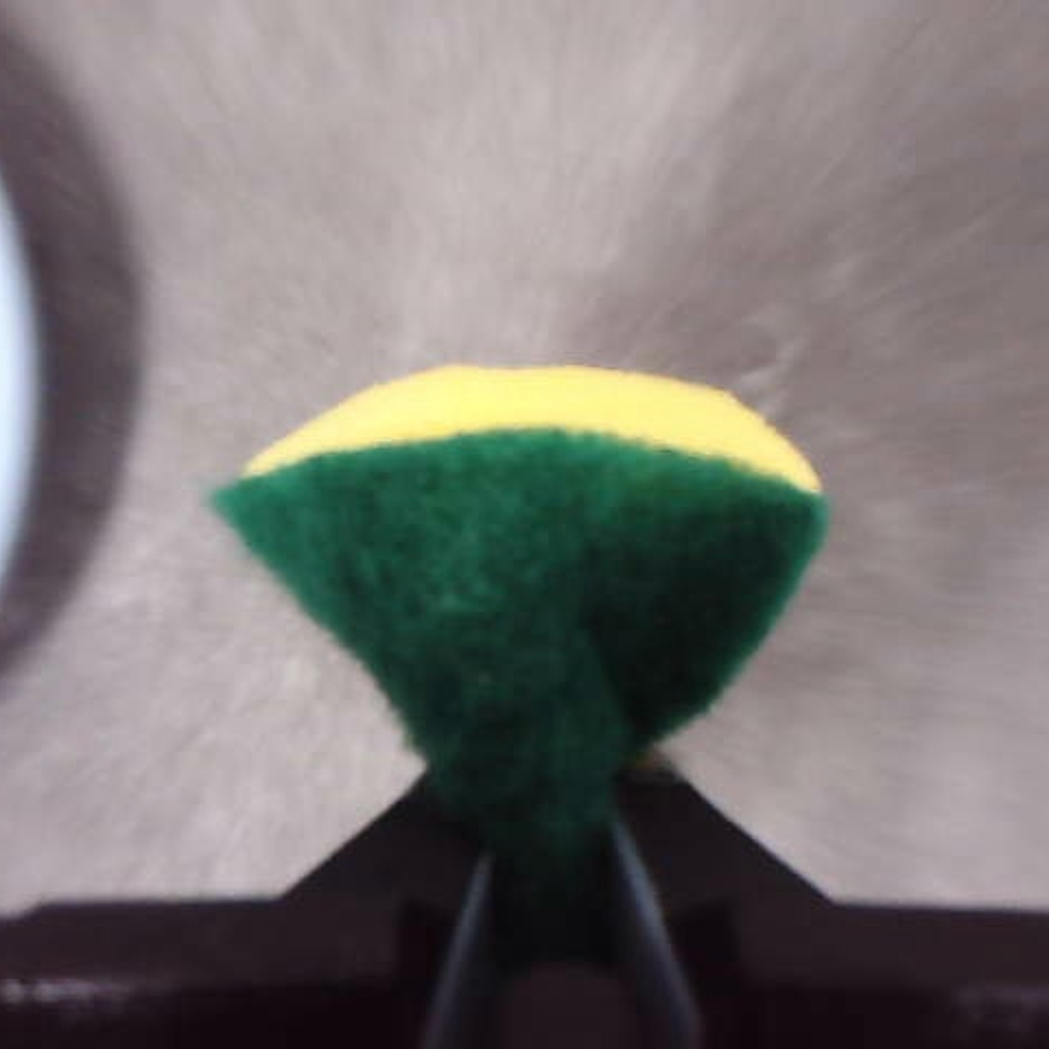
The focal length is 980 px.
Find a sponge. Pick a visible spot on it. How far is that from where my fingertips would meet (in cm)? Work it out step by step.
Where the fingertips would meet: at (547, 711), depth ≈ 13.4 cm
Sponge: at (554, 556), depth ≈ 9.1 cm
Forward = object depth − fingertip depth = 9.1 − 13.4 = -4.3 cm
Right of the fingertips ≈ 0.1 cm
Down from the fingertips ≈ -2.3 cm
Distance = √(forward² + right² + down²) = √((-4.3)² + 0.1² + (-2.3)²) = 4.9 cm
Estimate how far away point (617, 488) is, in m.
0.092
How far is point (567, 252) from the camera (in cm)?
20.3
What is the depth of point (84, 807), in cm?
19.9
